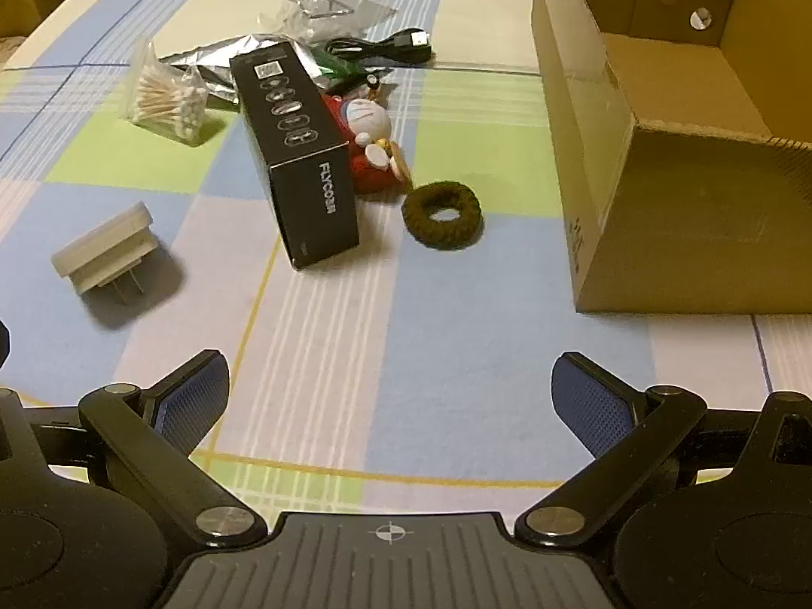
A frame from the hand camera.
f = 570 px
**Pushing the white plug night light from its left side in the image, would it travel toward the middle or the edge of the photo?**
the middle

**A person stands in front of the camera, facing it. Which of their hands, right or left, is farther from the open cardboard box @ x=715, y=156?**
right

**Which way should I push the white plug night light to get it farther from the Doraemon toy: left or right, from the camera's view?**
left

